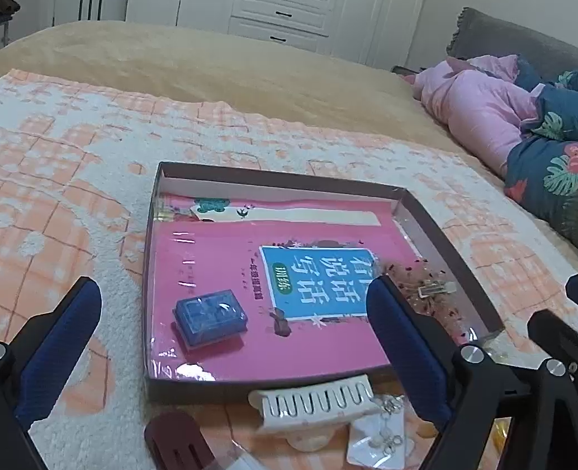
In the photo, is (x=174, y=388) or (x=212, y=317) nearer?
(x=174, y=388)

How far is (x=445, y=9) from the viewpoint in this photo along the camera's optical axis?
6.957ft

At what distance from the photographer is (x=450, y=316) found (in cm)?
28.3

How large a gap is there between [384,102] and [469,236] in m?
0.726

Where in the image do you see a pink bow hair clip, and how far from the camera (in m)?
(416,286), 0.298 m

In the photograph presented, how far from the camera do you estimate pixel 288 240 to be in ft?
1.113

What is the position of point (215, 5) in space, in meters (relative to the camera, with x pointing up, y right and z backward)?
(1.666, -0.487, -2.076)

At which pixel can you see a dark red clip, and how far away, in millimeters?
[175,448], 148 millimeters

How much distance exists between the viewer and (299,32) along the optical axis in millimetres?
2348

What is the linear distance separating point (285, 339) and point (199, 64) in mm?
795

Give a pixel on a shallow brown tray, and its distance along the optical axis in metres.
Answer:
(150,257), 0.233 metres

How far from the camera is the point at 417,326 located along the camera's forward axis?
89 millimetres

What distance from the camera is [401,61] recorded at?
2.657 m

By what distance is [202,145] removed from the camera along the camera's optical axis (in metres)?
0.437

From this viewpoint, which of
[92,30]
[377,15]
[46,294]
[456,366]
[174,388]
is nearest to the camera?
[456,366]

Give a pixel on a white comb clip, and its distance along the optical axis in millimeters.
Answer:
(316, 400), 182 millimeters

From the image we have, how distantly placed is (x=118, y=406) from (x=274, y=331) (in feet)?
0.409

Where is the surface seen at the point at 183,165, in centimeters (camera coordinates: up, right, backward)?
(6.8, -10.4, -32.4)

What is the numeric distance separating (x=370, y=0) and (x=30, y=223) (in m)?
2.897

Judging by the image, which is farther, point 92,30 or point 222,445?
point 92,30

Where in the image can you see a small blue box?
(211,316)

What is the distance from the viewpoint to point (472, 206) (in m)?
0.537
